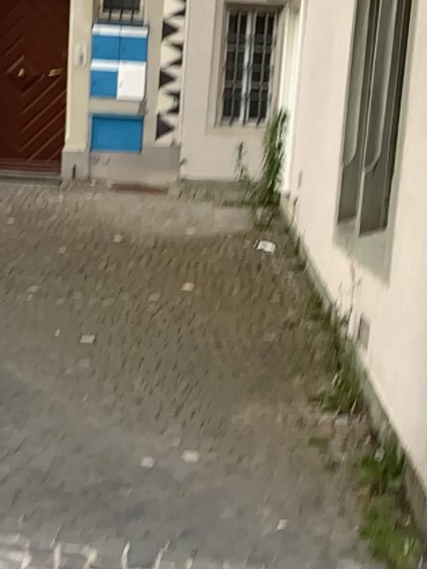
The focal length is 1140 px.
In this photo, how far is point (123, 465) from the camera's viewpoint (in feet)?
14.2

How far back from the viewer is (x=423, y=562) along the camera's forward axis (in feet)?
12.2

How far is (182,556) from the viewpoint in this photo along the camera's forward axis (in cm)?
351

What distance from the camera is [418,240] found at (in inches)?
170

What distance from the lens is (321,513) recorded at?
4047 mm
